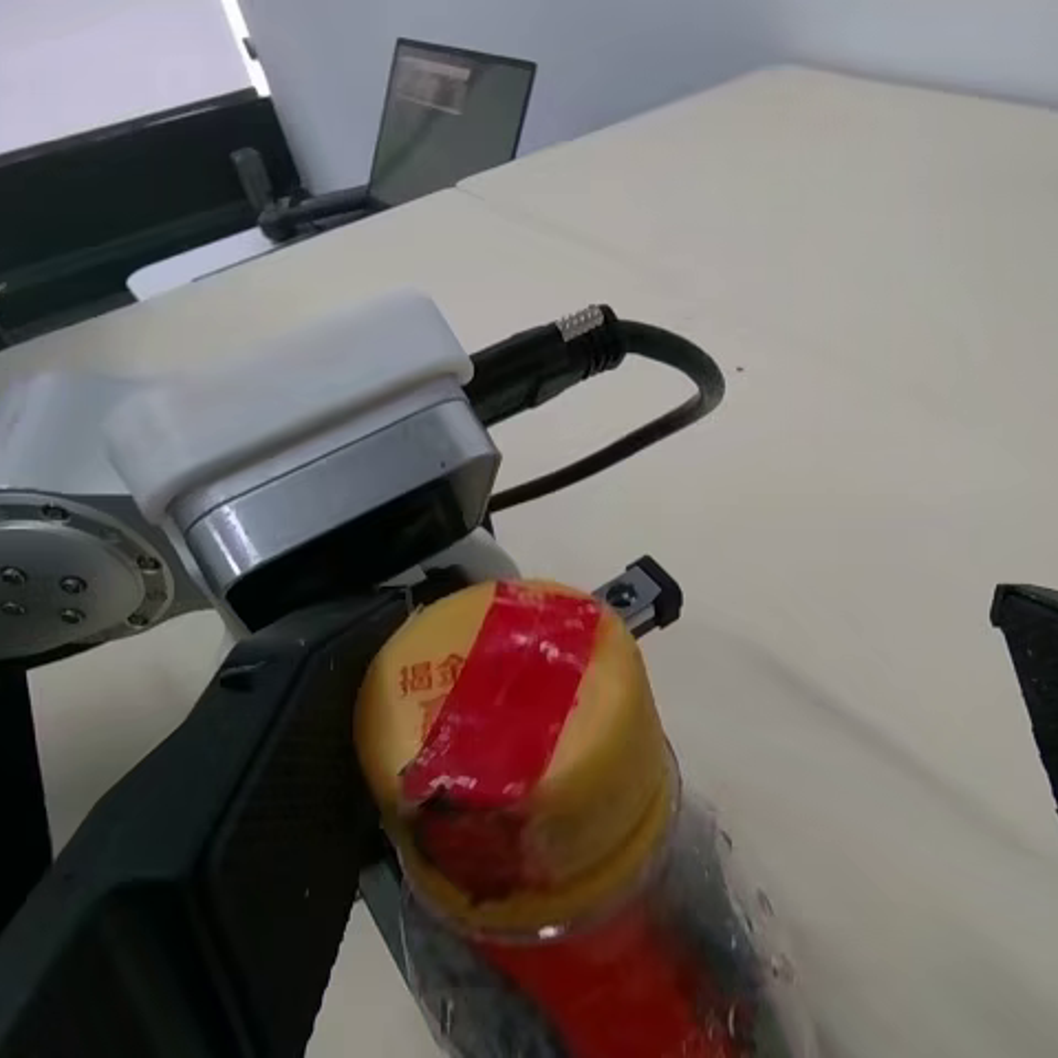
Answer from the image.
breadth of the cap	3 cm
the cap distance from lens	8 cm
